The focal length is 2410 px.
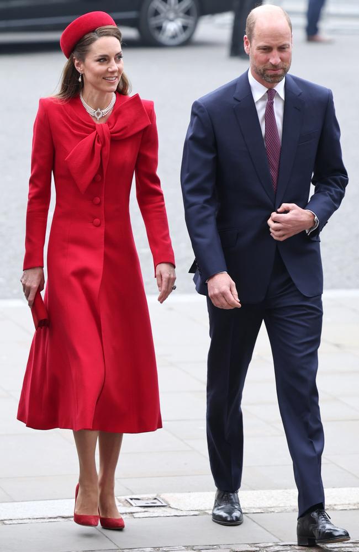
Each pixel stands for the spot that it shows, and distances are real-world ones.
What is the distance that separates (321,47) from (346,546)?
29.5 m

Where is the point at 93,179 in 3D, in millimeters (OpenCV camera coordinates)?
(-322, -363, 9031)

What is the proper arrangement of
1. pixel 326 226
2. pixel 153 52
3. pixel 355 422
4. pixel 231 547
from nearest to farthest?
pixel 231 547 → pixel 355 422 → pixel 326 226 → pixel 153 52

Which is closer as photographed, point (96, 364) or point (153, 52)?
point (96, 364)

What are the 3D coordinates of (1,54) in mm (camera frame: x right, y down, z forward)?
(-2545, -3160, 34469)

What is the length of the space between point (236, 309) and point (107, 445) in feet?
2.39

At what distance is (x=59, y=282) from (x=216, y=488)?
1464 mm

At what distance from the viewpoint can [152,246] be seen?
9.27 m

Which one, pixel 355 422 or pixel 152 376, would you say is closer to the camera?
pixel 152 376

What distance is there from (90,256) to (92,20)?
0.89 m

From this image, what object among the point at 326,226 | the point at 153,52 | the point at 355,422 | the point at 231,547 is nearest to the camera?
the point at 231,547

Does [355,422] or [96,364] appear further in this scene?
[355,422]

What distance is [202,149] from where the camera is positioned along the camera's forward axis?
9.05m

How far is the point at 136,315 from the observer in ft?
30.2

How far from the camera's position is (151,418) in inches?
363

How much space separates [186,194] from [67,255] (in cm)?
51

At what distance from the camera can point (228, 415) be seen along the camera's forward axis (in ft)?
31.4

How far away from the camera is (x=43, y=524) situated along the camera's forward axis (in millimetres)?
9164

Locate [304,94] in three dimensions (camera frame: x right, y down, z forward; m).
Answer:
(0.47, -0.69, 9.14)

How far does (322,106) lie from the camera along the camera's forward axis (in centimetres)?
920

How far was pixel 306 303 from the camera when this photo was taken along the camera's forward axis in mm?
9070

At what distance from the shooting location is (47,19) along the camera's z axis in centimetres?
3316

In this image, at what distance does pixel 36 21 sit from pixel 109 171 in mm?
24228
